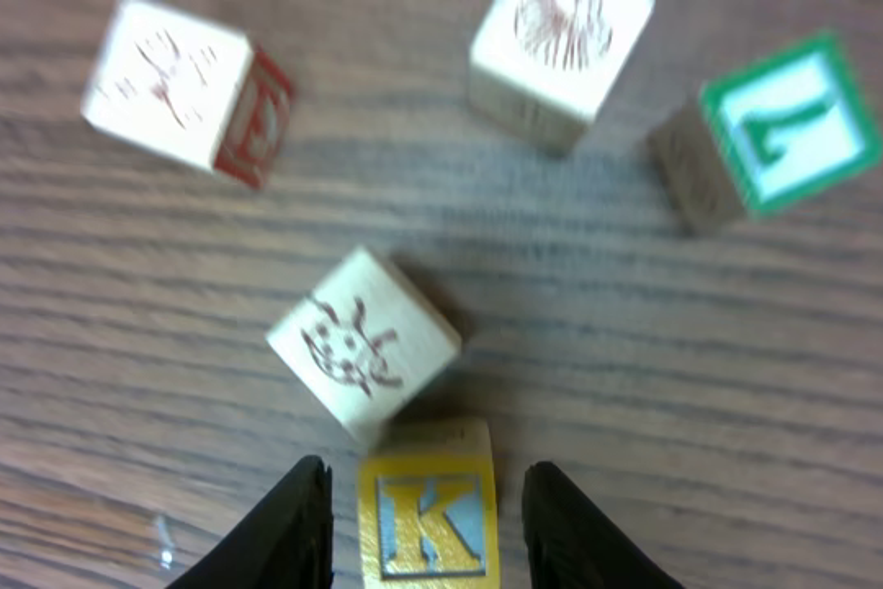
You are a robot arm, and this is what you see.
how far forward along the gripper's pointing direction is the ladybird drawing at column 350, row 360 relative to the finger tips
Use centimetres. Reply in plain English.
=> Around 2.5 centimeters to go.
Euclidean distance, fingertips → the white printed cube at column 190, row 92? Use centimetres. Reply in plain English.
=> The fingertips are 9.7 centimeters from the white printed cube at column 190, row 92.
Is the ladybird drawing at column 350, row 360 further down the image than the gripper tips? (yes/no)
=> No.
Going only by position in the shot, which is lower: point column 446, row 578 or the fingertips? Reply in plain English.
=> Point column 446, row 578 is lower in the shot.
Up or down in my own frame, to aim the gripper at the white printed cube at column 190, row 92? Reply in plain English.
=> For pointing at the white printed cube at column 190, row 92, the required vertical shift in the gripper frame is up.
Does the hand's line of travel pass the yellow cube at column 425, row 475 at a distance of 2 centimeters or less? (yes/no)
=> Yes
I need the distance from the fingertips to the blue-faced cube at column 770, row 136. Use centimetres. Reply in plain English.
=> 9.6 centimeters in a straight line.
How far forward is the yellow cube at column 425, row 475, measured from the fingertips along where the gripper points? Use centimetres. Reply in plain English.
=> About 1.2 centimeters.
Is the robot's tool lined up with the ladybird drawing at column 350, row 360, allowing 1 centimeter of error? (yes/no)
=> No
